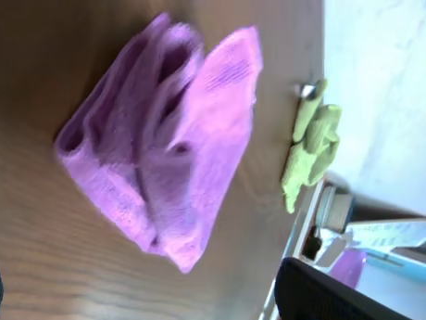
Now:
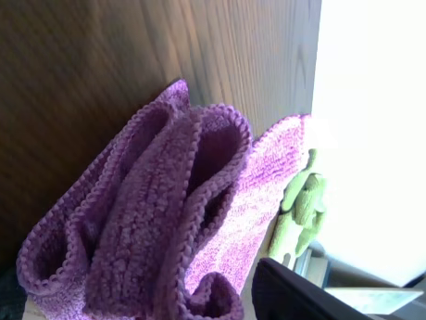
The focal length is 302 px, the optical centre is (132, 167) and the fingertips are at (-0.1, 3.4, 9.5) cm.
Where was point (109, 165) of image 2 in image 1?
[107, 80]
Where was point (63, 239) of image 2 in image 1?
[80, 128]
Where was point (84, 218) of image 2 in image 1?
[95, 117]
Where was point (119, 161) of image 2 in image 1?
[114, 76]
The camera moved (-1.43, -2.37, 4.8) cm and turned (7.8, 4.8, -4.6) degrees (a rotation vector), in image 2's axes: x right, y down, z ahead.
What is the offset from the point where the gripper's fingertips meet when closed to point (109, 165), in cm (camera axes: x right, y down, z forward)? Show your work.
Same point in image 1: (107, 80)
Lens distortion: small
With the camera's turn undone = (107, 80) rotated by (-7.8, -4.8, 4.6) degrees = (88, 120)
Disparity in y = 120 - 165 = -45 px
Pixels from centre = 120 - 167 = -47 px
Depth = (focal length * move down - pixels from centre * move ahead) / disparity = (302 * (-2.37) - (-47) * 4.8) / (-45) = (-715.74 - (-225.6)) / (-45) = -490.14 / (-45) = 10.9 cm
Right of the camera = (x - centre x) * depth / focal length = (109 - 132) * 10.9 / 302 = -0.8 cm
Down from the camera = (y - centre y) * depth / focal length = (165 - 167) * 10.9 / 302 = -0.1 cm
Offset = (right, down, depth) - fingertips = (-0.8, -0.1, 10.9) - (-0.1, 3.4, 9.5) = (-0.7, -3.5, 1.4) cm
Would the fingertips close on that exact spot? no
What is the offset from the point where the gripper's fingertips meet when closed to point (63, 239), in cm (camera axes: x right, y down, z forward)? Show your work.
Same point in image 1: (80, 128)
Lens distortion: small
With the camera's turn undone = (80, 128) rotated by (-7.8, -4.8, 4.6) degrees = (56, 164)
Disparity in y = 164 - 239 = -75 px
Pixels from centre = 164 - 167 = -3 px
Depth = (focal length * move down - pixels from centre * move ahead) / disparity = (302 * (-2.37) - (-3) * 4.8) / (-75) = (-715.74 - (-14.4)) / (-75) = -701.34 / (-75) = 9.4 cm
Right of the camera = (x - centre x) * depth / focal length = (63 - 132) * 9.4 / 302 = -2.1 cm
Down from the camera = (y - centre y) * depth / focal length = (239 - 167) * 9.4 / 302 = 2.2 cm
Offset = (right, down, depth) - fingertips = (-2.1, 2.2, 9.4) - (-0.1, 3.4, 9.5) = (-2.0, -1.2, -0.1) cm
Would the fingertips close on that exact spot? maybe
